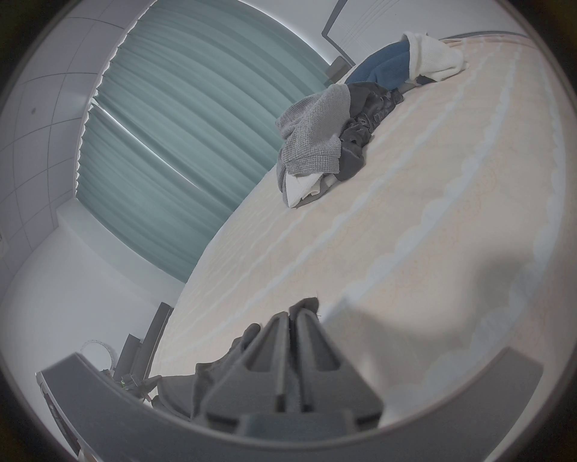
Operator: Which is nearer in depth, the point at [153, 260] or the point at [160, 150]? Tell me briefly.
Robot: The point at [160, 150], it seems.
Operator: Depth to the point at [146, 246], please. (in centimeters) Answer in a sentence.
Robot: The camera is 175.1 cm from the point at [146, 246].
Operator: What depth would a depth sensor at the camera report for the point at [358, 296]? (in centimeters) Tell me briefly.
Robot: About 10.3 cm from the camera.
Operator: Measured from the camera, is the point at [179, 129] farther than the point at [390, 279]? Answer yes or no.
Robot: yes
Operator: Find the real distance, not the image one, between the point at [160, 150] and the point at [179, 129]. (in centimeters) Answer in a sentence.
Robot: I'd say 30.5 cm.
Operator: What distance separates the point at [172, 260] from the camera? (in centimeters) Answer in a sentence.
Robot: That's 196.8 cm.
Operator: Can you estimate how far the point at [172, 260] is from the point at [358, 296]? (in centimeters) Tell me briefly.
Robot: roughly 260.0 cm
